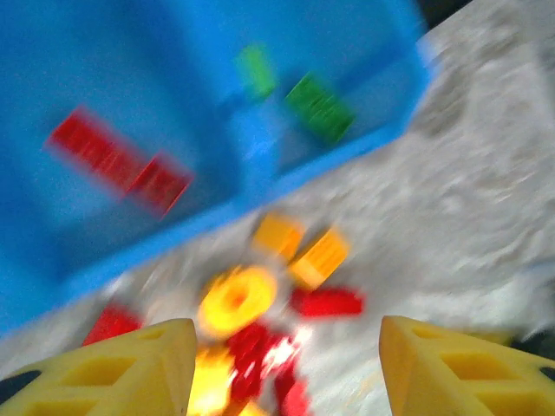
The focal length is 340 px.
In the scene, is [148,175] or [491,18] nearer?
[148,175]

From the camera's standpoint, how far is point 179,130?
291 mm

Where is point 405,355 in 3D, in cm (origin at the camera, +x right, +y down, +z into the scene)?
(2.7, 3.3, 7.5)

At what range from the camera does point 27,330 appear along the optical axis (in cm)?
25.0

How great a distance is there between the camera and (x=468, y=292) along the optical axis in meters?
0.401

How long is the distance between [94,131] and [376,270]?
289 mm

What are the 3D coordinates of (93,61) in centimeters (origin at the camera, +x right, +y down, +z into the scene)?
(-15.2, -11.8, 27.1)

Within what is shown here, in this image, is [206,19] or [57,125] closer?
[206,19]

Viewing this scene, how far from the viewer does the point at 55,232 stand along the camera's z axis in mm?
256

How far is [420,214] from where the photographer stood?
1.250 feet

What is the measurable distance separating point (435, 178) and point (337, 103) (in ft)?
0.512

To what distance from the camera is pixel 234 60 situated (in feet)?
0.655

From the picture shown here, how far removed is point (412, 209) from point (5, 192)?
0.363 m

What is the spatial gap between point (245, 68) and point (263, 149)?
0.376 feet

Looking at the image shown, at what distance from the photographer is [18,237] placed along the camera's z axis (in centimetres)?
21.3

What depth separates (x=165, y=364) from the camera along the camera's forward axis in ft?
0.238

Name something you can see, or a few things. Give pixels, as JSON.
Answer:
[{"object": "yellow ring", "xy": [236, 299]}]

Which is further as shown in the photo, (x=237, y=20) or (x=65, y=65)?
(x=237, y=20)
